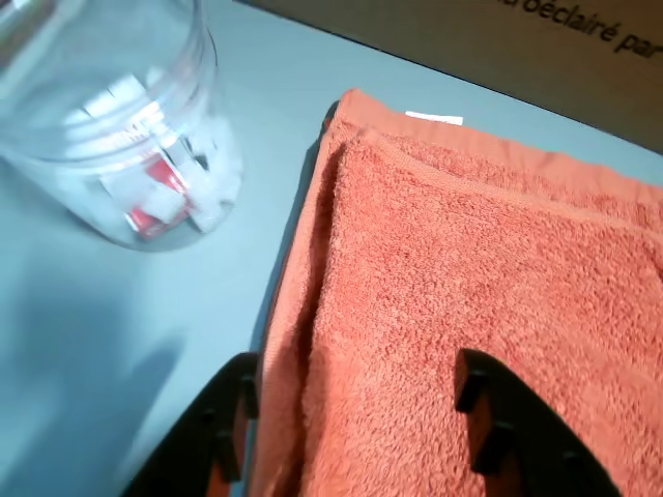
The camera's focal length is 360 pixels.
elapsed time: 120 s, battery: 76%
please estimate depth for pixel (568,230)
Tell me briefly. Looking through the camera, pixel (568,230) is about 167 millimetres away.
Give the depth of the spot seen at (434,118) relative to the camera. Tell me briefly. The depth of the spot seen at (434,118) is 200 millimetres.
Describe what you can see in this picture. A folded orange-pink towel lies on a blue-grey surface beside a clear container of small white and red pieces, with a cardboard box behind it and two black gripper fingers in front.
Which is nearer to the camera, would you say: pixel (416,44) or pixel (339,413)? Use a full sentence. In the depth comparison of pixel (416,44) and pixel (339,413), the closer one is pixel (339,413).
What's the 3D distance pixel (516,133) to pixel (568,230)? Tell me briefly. Going straight from pixel (516,133) to pixel (568,230) covers 65 millimetres.
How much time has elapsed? The elapsed time is 120 s.
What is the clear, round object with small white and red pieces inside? It is a transparent plastic container, like a jar or cup.
